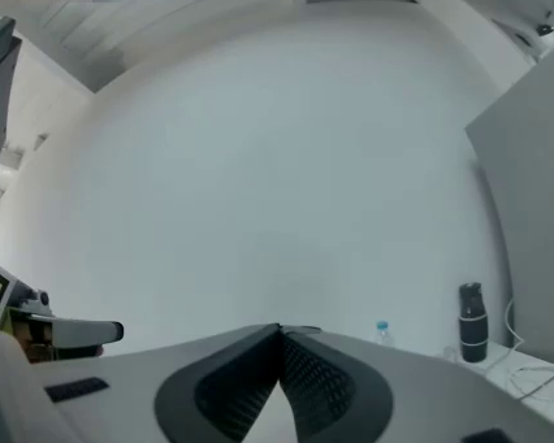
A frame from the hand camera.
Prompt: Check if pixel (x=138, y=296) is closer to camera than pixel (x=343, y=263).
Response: no

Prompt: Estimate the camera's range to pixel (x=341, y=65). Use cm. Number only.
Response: 72.0

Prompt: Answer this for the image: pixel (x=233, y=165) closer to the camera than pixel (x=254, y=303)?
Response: no

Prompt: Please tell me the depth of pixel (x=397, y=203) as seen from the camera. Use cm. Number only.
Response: 56.7

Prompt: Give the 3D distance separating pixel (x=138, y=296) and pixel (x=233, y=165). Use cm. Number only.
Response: 62.4

